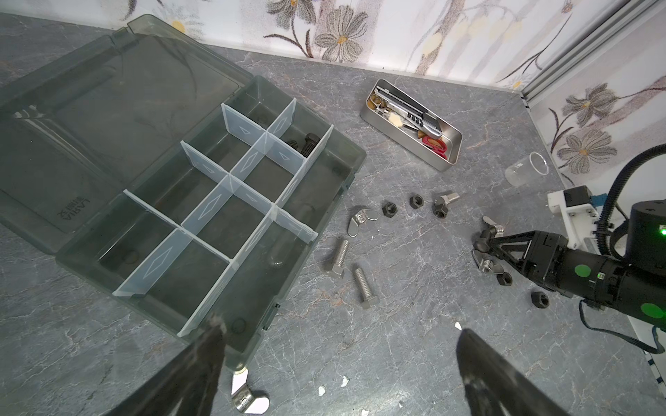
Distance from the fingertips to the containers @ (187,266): 255mm.
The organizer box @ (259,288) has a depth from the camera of 291mm.
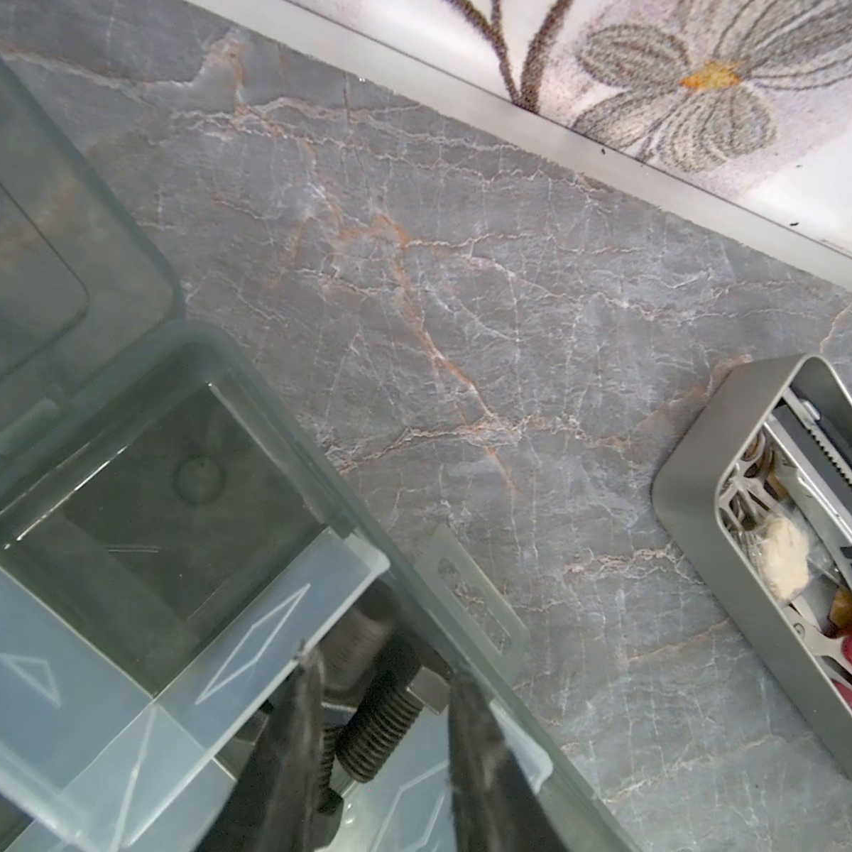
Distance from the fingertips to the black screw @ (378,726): 61mm.
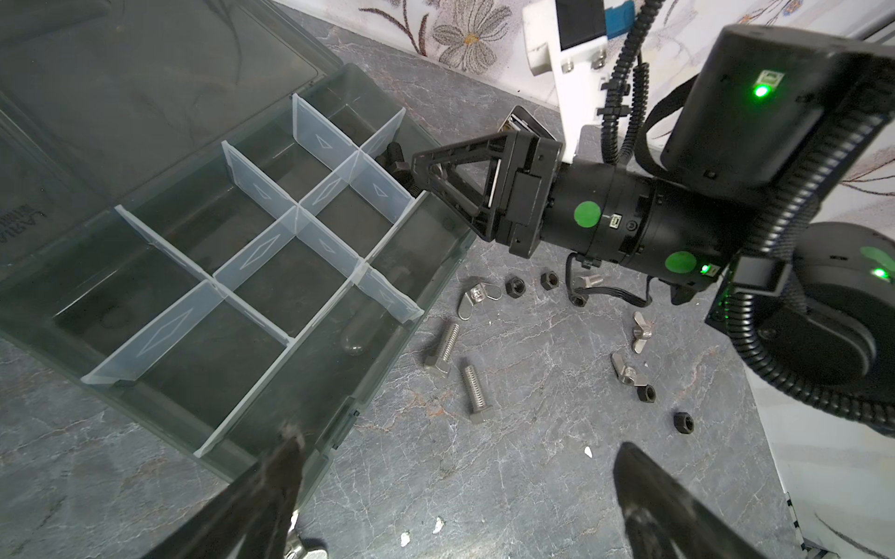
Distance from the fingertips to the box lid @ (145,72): 375mm.
